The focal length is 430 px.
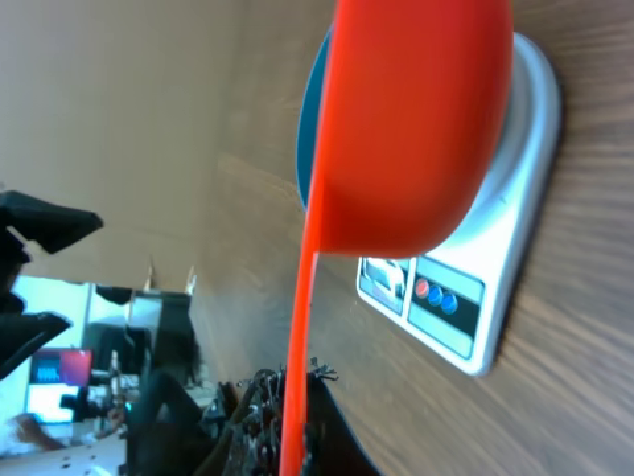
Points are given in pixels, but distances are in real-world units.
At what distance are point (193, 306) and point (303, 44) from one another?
670 mm

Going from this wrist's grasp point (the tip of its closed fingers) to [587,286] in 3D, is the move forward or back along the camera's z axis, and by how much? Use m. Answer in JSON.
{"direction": "forward", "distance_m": 0.139}

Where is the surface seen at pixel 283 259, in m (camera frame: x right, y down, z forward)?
(-0.048, 0.030, 0.601)

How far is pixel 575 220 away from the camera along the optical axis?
0.802ft

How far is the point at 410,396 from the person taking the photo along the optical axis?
0.341 metres

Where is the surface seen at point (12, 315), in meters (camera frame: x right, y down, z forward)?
(-0.207, 0.053, 0.281)

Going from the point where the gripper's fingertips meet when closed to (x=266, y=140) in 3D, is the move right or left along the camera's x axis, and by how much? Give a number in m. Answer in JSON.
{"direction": "left", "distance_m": 0.084}

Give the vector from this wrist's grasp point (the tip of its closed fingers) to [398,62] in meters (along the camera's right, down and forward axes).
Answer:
(0.022, -0.072, -0.002)

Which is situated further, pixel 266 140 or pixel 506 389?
pixel 266 140

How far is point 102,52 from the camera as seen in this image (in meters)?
0.847

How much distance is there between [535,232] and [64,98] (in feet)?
2.994

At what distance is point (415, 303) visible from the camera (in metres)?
0.326

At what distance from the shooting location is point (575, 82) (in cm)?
25.5

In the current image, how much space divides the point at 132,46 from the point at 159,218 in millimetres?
382

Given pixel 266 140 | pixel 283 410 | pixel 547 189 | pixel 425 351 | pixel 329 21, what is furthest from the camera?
pixel 266 140

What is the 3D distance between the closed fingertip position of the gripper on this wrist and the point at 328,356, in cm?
37.4

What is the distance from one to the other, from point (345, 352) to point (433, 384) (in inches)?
4.89

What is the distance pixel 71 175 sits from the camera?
89.8 centimetres

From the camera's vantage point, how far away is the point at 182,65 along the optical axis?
3.049 ft

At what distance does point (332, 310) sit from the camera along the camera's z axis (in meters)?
0.465

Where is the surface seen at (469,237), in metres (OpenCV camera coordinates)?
(0.098, 0.000, 0.280)

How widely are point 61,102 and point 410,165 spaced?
0.960 metres

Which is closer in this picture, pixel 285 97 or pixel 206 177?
pixel 285 97

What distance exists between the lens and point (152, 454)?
20.27 inches

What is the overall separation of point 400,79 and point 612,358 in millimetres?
203

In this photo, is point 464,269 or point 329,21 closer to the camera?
point 464,269

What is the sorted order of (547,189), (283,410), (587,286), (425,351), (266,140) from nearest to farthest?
(283,410)
(587,286)
(547,189)
(425,351)
(266,140)
